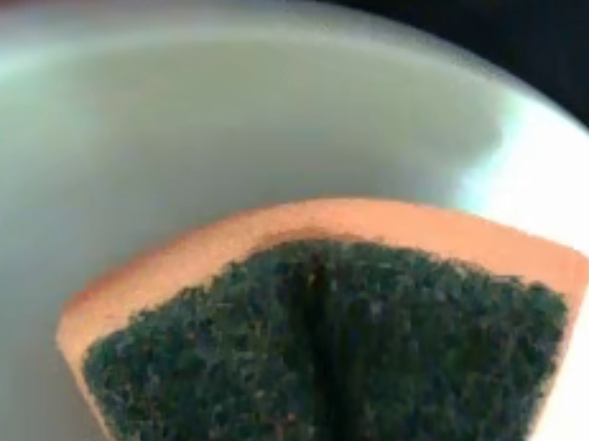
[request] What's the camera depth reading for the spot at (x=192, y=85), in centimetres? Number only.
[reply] 10.3
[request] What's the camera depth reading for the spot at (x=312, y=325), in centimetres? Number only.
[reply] 8.1
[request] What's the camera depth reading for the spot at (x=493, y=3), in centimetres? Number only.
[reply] 13.6
